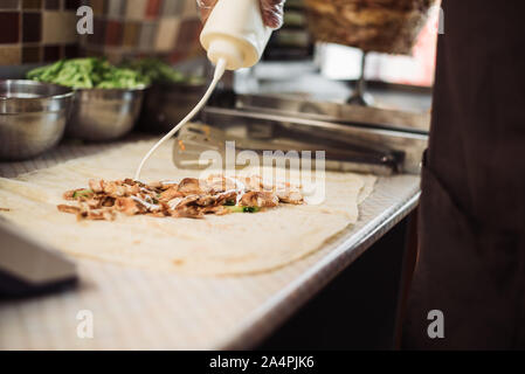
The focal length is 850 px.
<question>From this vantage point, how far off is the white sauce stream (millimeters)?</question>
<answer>Seen from the camera, the white sauce stream lies at a depth of 902 mm.</answer>
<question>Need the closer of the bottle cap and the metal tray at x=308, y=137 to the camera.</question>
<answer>Of the bottle cap and the metal tray at x=308, y=137, the lower depth value goes to the bottle cap.</answer>
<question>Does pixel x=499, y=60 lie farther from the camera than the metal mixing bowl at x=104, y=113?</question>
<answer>no</answer>
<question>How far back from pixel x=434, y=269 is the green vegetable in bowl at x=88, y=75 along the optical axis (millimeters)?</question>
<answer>Depth-wise, the green vegetable in bowl at x=88, y=75 exceeds pixel x=434, y=269 by 247 mm.</answer>
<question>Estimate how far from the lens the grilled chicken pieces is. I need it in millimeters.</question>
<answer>The z-distance from the camera to the grilled chicken pieces is 898 mm.</answer>
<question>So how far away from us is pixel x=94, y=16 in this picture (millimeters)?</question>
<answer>From where the picture was taken, pixel x=94, y=16 is about 1218 mm away.</answer>
